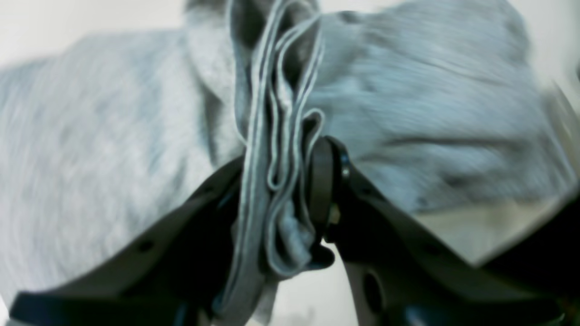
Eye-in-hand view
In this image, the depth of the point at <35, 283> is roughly 159 mm.
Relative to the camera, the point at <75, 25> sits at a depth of 168 mm.
